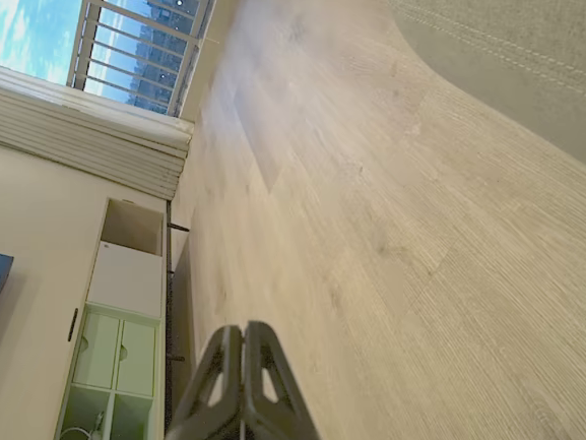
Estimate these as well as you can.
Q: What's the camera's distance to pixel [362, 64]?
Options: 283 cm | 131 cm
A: 131 cm
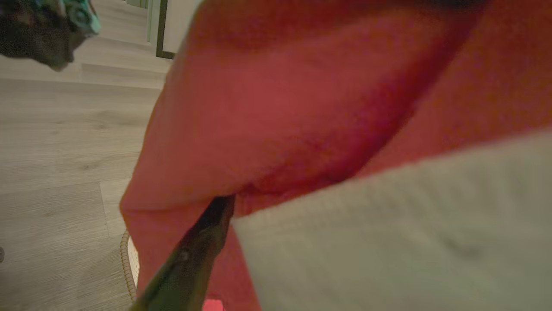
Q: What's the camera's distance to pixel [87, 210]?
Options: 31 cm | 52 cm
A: 52 cm
